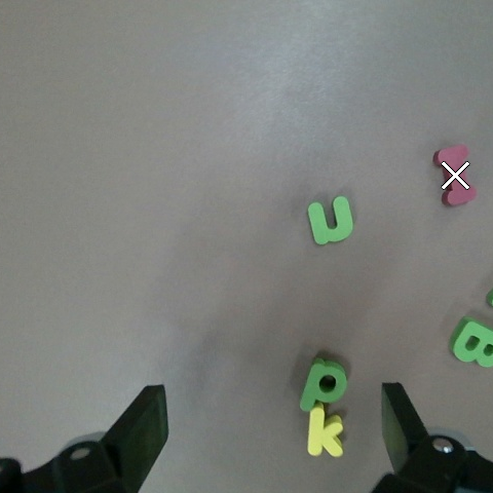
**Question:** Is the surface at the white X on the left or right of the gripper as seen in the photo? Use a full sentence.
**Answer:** To center on the surface at the white X, the arm must translate right.

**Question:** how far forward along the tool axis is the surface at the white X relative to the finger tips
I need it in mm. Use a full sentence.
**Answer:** Moving straight along its axis, the tool tip reaches the level of the surface at the white X after 65 millimeters.

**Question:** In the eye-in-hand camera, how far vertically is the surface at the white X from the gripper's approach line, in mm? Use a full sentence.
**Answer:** Looking through the wrist camera, the vertical separation between the gripper's forward line and the surface at the white X is 93 millimeters up.

